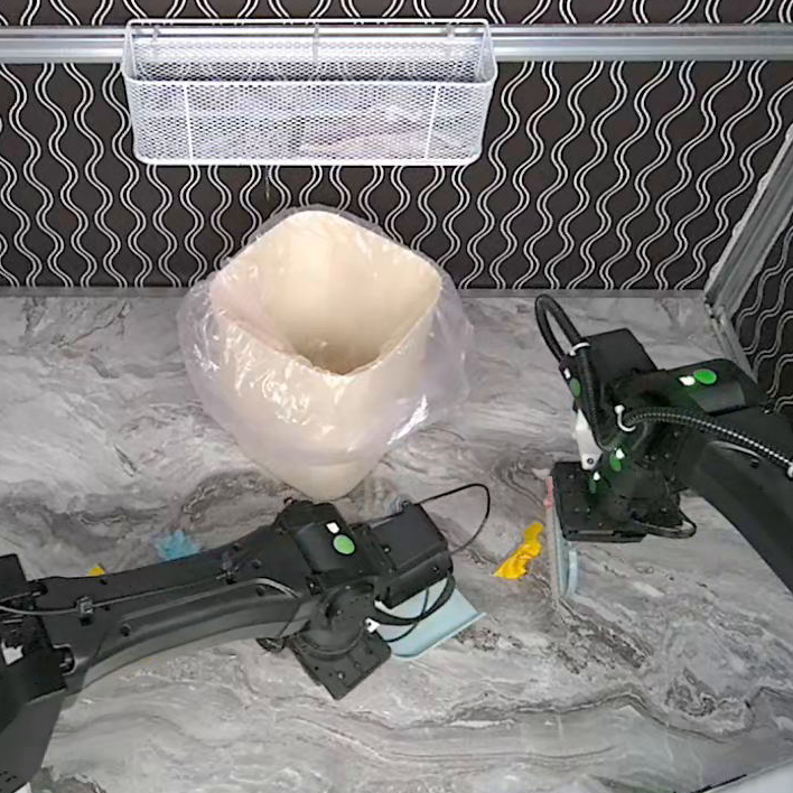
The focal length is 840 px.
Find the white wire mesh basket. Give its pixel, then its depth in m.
(288, 94), 1.044 m
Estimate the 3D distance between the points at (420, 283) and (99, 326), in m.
0.510
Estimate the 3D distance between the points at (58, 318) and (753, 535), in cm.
93.7
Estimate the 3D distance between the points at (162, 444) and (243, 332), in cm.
29.1
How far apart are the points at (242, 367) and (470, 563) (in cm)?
36.6
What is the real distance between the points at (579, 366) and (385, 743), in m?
0.429
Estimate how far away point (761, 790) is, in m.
0.582
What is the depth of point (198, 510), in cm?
100.6
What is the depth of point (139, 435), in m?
1.084
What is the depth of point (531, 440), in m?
1.071
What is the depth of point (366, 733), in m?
0.844
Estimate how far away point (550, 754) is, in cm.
83.4
